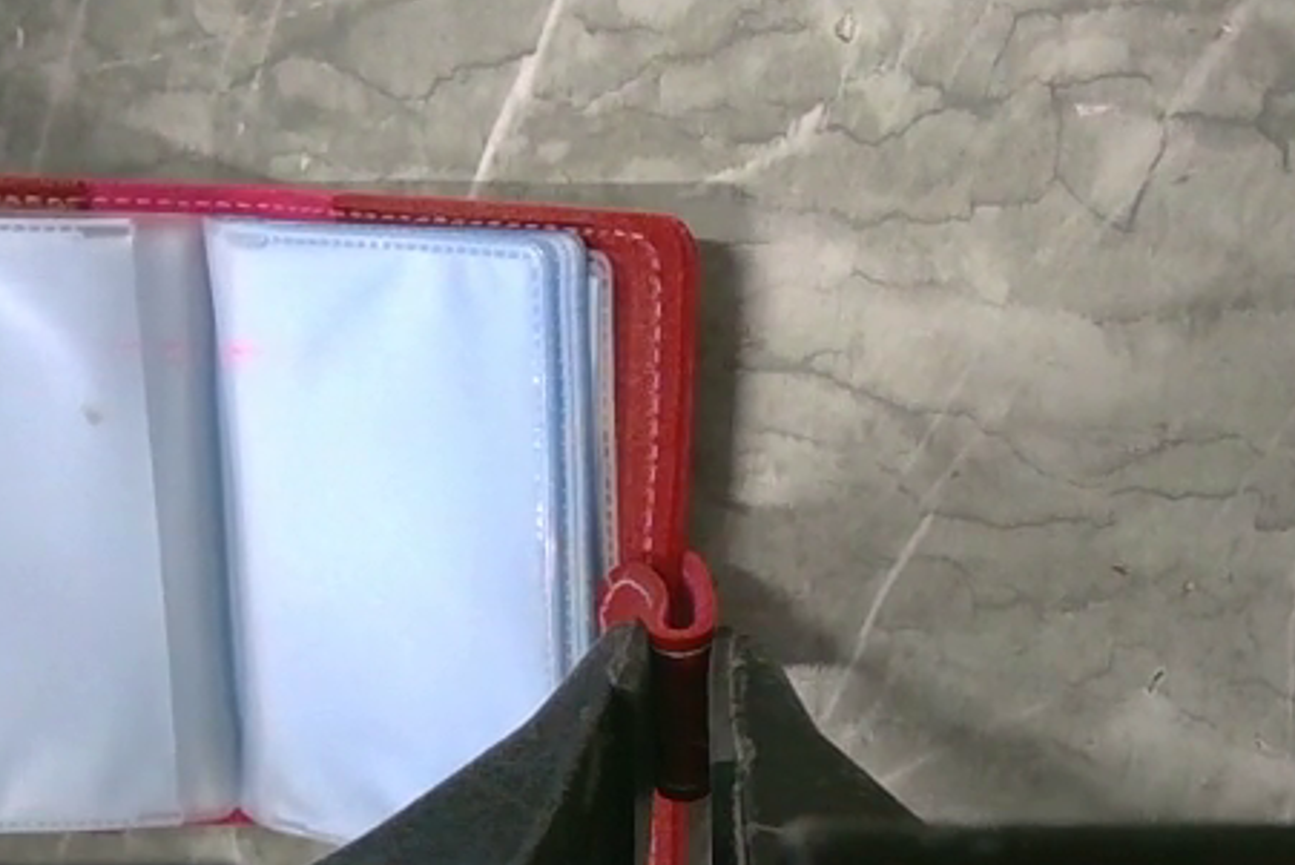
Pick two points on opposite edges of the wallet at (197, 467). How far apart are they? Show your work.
True span ≈ 9.4 cm
Endpoints: (195, 819), (199, 187)
Apparent span = √((199 - 195)² + (819 - 187)²) = 632 px
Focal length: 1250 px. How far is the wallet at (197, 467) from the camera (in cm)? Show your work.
Distance = focal length × true span / apparent span = 1250 × 9.4 / 632 = 18.6 cm
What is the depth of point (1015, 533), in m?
0.15
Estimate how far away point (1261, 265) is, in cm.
13.2
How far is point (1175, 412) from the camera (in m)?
0.14
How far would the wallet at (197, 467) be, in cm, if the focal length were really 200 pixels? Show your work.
Distance = focal length × true span / apparent span = 200 × 9.4 / 632 = 3.0 cm
